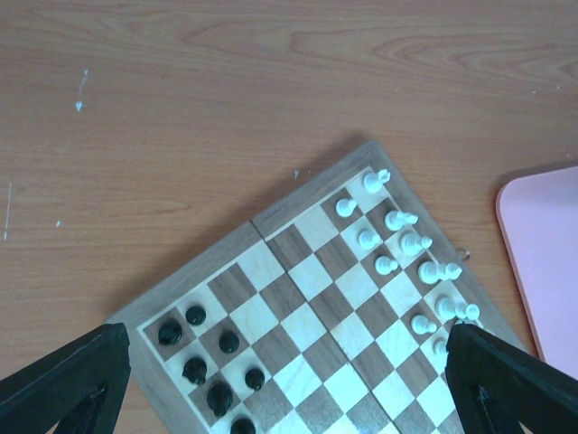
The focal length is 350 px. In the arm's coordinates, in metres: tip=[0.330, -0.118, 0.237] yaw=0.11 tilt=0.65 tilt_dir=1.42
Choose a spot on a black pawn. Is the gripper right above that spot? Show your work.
Black pawn: pixel (172, 330)
Spot straight below the gripper: (241, 306)
Error right in the image: about -0.052 m
Error up in the image: about -0.017 m
Image right, in the arm's axes = (cos(yaw), sin(yaw)) = (cos(0.11), sin(0.11)) = (0.994, 0.110)
Image up, in the arm's axes = (-sin(yaw), cos(yaw)) = (-0.110, 0.994)
Move = error right * image right + error up * image up = -0.052 * (0.994, 0.110) + (-0.017) * (-0.110, 0.994) = (-0.050, -0.023) m
Target = tip + move = (0.330, -0.118) + (-0.050, -0.023) = (0.280, -0.141) m
Distance to move = sqrt((-0.050)^2 + (-0.023)^2) = 0.055 m
Lined up (within 0.02 m)? 0.055 >= 0.02, so no
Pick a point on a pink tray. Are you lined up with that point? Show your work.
Pink tray: pixel (536, 205)
Spot straight below the gripper: (241, 306)
Error right in the image: about 0.318 m
Error up in the image: about 0.101 m
Image right, in the arm's axes = (cos(yaw), sin(yaw)) = (cos(0.11), sin(0.11)) = (0.994, 0.110)
Image up, in the arm's axes = (-sin(yaw), cos(yaw)) = (-0.110, 0.994)
Move = error right * image right + error up * image up = 0.318 * (0.994, 0.110) + 0.101 * (-0.110, 0.994) = (0.305, 0.135) m
Target = tip + move = (0.330, -0.118) + (0.305, 0.135) = (0.635, 0.017) m
Distance to move = sqrt(0.305^2 + 0.135^2) = 0.334 m
Lined up (within 0.02 m)? 0.334 >= 0.02, so no
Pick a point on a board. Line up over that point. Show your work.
Board: pixel (290, 282)
Spot straight below the gripper: (241, 306)
Error right in the image: about 0.040 m
Error up in the image: about 0.019 m
Image right, in the arm's axes = (cos(yaw), sin(yaw)) = (cos(0.11), sin(0.11)) = (0.994, 0.110)
Image up, in the arm's axes = (-sin(yaw), cos(yaw)) = (-0.110, 0.994)
Move = error right * image right + error up * image up = 0.040 * (0.994, 0.110) + 0.019 * (-0.110, 0.994) = (0.038, 0.023) m
Target = tip + move = (0.330, -0.118) + (0.038, 0.023) = (0.368, -0.095) m
Distance to move = sqrt(0.038^2 + 0.023^2) = 0.044 m
Lined up to begin with (within 0.02 m)? 0.044 >= 0.02, so no
